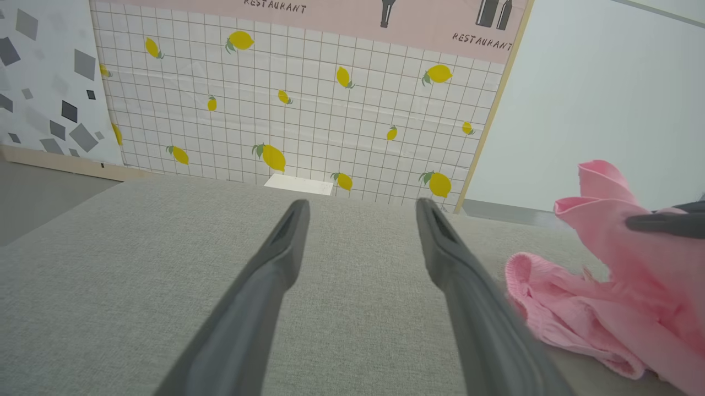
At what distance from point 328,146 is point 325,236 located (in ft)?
1.982

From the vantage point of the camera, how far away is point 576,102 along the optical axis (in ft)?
2.954

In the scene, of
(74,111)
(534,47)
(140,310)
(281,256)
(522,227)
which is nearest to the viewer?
(281,256)

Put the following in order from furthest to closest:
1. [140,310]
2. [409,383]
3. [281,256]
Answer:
[140,310] > [409,383] > [281,256]

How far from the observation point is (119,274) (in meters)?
0.245

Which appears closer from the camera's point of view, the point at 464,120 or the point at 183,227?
the point at 183,227

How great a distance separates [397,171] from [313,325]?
0.748 m

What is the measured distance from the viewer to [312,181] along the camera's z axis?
960mm

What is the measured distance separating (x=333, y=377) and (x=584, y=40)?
1146mm

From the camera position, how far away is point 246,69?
2.648 ft

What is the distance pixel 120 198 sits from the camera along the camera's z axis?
1.211 ft

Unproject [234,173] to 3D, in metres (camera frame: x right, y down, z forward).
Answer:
(-0.428, -0.049, 0.977)

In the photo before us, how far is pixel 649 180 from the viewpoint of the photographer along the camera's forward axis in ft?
3.319

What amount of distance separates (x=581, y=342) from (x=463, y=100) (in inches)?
28.57

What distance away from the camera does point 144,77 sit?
32.85 inches

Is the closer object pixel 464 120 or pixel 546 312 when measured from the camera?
pixel 546 312

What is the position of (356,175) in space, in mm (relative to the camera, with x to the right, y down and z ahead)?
(18, -40, 945)

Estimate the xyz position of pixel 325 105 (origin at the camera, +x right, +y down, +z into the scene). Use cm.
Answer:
(-8.1, -25.6, 84.2)

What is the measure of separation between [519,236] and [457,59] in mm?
572

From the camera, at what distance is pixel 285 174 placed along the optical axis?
3.153 feet

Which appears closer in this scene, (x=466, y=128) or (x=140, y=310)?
(x=140, y=310)

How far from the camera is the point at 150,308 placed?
21.8cm

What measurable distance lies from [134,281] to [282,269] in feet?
0.824
